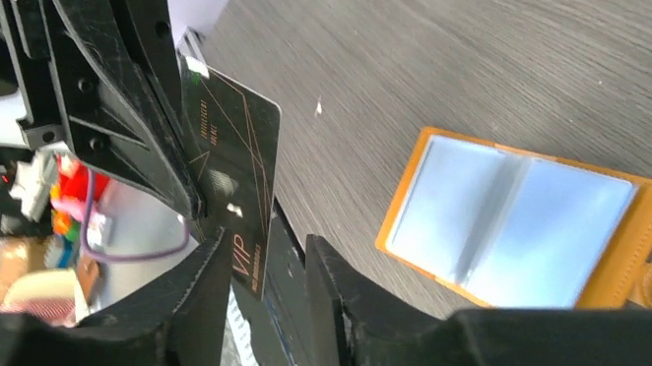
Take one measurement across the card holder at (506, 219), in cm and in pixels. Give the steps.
Real size: about 15.6 cm
Edge pixels: (393, 201), (643, 260)
Apparent size = sqrt((643 - 393)^2 + (260 - 201)^2) = 257 px
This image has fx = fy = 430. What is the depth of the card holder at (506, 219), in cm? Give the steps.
Depth = focal length * real size / apparent size = 430 * 15.6 / 257 = 26.1 cm
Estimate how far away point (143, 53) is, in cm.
18.0
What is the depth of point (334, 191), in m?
0.401
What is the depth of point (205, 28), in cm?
75.1
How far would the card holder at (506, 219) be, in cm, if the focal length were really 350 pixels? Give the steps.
Depth = focal length * real size / apparent size = 350 * 15.6 / 257 = 21.2 cm
